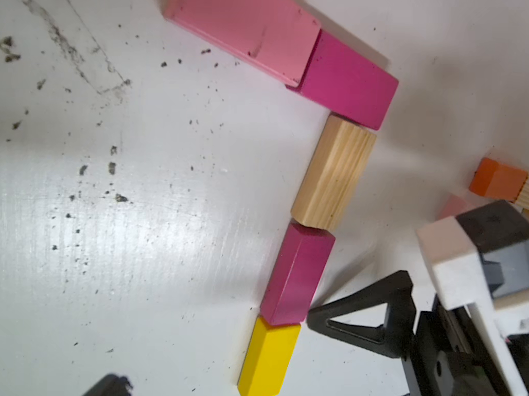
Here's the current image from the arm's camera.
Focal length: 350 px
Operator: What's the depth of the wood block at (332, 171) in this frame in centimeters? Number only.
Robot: 19.4
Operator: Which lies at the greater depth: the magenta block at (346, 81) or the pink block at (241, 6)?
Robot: magenta block
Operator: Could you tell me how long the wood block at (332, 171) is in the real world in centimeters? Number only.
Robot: 6.0
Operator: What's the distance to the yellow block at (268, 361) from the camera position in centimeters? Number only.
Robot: 22.9
